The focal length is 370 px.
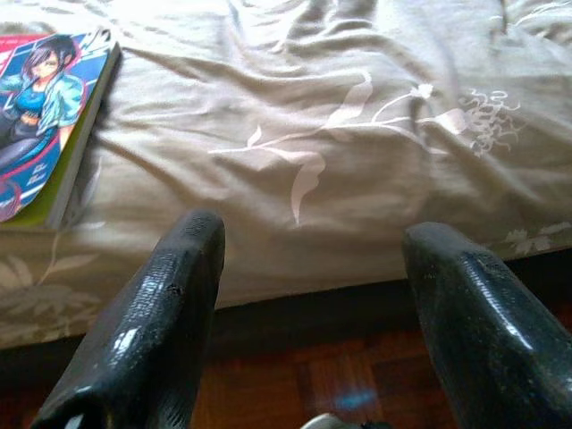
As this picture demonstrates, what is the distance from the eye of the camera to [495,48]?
0.322m

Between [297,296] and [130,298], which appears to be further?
[297,296]

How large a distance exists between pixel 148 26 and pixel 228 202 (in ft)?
0.757

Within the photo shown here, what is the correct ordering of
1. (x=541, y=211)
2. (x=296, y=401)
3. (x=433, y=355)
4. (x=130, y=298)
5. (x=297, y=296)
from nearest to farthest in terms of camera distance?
(x=130, y=298) < (x=433, y=355) < (x=541, y=211) < (x=297, y=296) < (x=296, y=401)

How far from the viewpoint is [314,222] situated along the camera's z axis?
28.9 centimetres

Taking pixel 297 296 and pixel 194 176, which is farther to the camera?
pixel 297 296

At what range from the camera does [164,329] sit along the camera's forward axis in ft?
0.188

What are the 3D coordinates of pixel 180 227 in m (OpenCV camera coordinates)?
(-0.025, 0.003, 0.085)

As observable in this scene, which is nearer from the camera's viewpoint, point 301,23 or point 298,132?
point 298,132

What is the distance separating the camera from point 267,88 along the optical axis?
1.044ft

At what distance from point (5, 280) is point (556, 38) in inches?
20.42

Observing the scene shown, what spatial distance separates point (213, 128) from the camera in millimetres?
302

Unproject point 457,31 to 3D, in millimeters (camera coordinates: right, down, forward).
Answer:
(163, -175, 337)

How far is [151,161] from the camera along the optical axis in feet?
0.949

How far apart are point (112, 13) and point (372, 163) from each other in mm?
331

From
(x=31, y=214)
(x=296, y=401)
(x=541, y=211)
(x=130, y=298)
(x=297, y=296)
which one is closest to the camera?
(x=130, y=298)

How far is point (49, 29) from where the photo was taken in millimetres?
371

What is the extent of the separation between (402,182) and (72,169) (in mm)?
262

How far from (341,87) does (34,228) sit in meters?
0.266

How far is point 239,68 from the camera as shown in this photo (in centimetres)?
33.3

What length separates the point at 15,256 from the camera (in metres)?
0.275

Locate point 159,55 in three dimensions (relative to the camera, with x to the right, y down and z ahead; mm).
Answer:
(-123, -155, 347)

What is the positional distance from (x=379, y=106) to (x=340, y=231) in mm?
109
